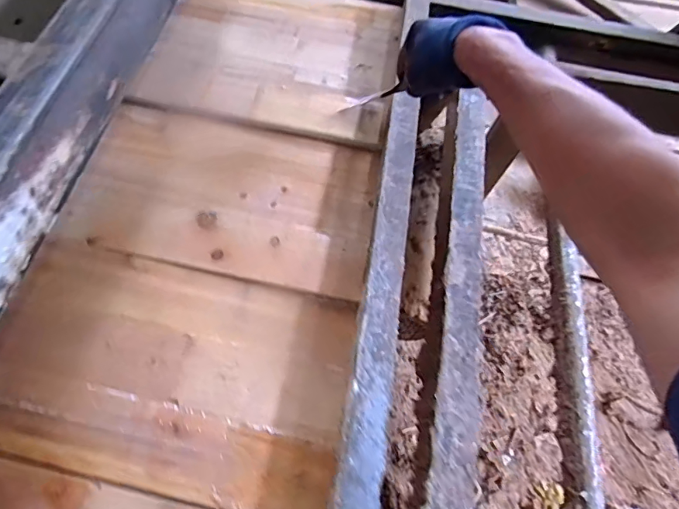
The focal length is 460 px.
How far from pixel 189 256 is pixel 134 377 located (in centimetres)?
14.6

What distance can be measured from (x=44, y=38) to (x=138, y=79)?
0.218 metres

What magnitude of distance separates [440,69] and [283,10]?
0.455 m

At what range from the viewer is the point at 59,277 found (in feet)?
1.612

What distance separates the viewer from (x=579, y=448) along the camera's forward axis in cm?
53.0

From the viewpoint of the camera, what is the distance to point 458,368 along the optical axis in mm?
464

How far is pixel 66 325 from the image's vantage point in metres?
0.471

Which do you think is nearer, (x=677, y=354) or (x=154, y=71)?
(x=677, y=354)

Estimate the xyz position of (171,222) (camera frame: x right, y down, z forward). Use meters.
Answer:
(-0.211, -0.040, 0.545)

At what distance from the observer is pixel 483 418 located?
1.363m

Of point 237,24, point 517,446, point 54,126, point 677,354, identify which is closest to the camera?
point 677,354

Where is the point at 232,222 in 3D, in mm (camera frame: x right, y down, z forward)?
(-135, -41, 555)

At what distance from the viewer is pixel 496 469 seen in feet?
4.259

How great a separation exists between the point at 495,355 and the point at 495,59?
1219 millimetres

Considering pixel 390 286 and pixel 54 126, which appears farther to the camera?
pixel 390 286

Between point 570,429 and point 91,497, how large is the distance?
50.1cm

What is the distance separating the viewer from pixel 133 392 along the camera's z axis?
45.1 cm

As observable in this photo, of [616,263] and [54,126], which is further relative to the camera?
[54,126]

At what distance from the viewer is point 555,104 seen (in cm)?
34.6

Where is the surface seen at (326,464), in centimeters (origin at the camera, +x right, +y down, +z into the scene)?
(-1.6, 20.6, 45.8)

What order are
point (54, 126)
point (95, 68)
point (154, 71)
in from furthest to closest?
1. point (154, 71)
2. point (95, 68)
3. point (54, 126)

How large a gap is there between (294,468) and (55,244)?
0.370m

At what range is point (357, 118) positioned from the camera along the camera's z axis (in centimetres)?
65.6
